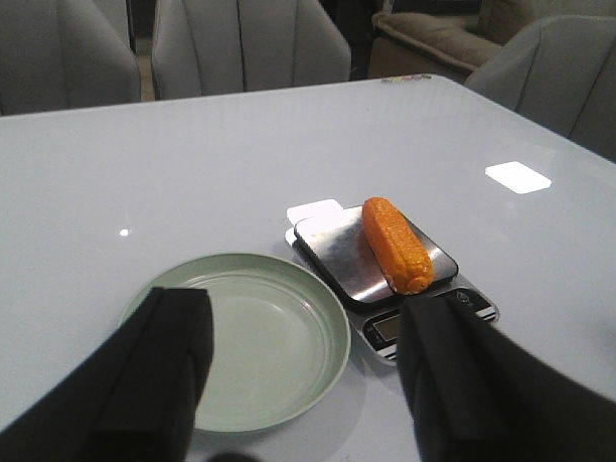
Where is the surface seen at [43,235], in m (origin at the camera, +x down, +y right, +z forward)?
(0.004, -0.290, 0.547)

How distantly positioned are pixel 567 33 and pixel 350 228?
0.871m

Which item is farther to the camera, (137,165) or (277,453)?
(137,165)

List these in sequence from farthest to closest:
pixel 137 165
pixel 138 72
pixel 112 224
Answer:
pixel 138 72 > pixel 137 165 > pixel 112 224

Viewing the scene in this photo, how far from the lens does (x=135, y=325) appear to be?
97mm

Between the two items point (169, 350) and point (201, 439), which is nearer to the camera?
point (169, 350)

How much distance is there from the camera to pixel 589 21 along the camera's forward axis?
1076 millimetres

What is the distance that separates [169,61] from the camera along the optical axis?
1.040 m

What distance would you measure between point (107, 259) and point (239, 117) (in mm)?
401

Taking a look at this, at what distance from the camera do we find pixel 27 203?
1.935 ft

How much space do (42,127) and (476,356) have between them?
80.1cm

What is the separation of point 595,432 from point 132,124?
80.4 cm

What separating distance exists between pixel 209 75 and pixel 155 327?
1153mm

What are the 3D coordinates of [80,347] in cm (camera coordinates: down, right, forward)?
(9.9, -19.5, 43.0)

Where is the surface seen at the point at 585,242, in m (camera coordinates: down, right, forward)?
(0.014, 0.356, 0.639)

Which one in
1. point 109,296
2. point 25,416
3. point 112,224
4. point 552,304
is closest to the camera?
point 25,416

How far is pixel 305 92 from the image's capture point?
0.967m

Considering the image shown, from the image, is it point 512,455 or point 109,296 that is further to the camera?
point 109,296

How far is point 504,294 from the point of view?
21.32 inches

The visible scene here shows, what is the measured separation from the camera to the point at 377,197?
0.538 metres

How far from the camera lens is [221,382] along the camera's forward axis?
407 millimetres

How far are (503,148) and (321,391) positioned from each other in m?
0.617

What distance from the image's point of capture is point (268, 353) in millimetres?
436
